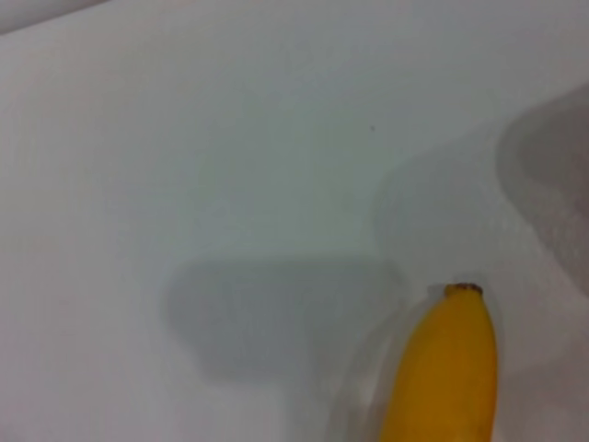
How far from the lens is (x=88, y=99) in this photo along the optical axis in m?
0.30

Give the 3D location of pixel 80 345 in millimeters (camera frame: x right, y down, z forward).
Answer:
(-89, 52, 241)

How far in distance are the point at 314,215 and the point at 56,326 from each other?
0.407ft

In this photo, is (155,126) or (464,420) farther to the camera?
(155,126)

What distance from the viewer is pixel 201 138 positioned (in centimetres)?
28.3

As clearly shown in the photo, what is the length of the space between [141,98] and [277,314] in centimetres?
13.8

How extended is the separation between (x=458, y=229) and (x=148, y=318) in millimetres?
144

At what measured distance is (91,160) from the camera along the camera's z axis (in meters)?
0.28

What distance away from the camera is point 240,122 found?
11.27 inches

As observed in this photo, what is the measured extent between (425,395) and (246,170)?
0.14m

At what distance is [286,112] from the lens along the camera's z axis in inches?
11.32

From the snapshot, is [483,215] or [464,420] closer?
[464,420]

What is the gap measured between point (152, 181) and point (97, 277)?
2.08 inches

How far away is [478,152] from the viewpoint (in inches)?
10.74

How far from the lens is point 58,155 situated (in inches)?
11.12

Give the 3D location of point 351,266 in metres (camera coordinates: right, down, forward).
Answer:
(0.028, 0.019, 0.251)

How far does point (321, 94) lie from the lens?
291 millimetres

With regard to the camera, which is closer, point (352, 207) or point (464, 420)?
point (464, 420)

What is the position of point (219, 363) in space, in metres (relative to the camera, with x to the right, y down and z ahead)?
(-0.029, 0.059, 0.236)

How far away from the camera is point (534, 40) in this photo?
30.0cm

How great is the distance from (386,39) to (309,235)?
4.84 inches
